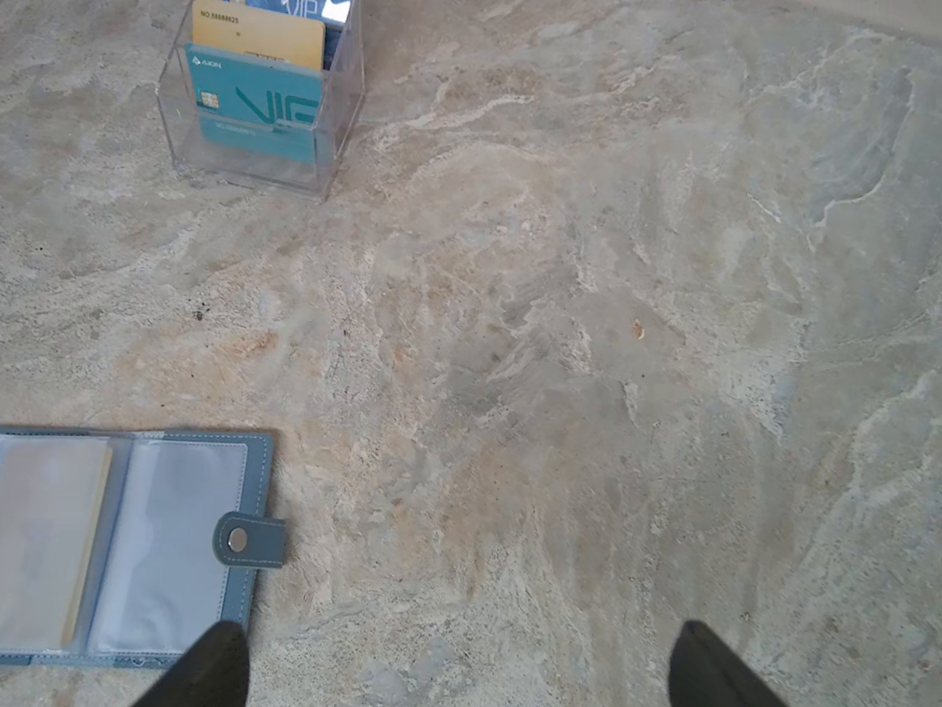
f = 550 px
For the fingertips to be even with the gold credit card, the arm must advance 32.9 cm.
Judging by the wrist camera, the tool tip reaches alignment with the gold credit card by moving up.
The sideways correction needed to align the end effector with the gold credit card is 12.3 cm left.
